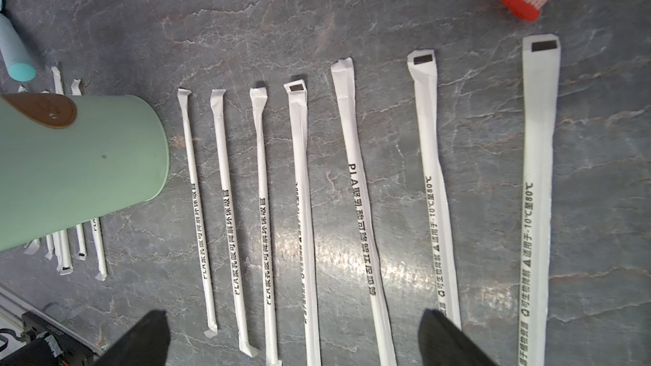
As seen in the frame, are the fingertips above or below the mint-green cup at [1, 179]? Below
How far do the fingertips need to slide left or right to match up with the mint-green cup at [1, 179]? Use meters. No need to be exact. Left by 0.18m
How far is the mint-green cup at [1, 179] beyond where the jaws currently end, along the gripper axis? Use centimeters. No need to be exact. 9cm
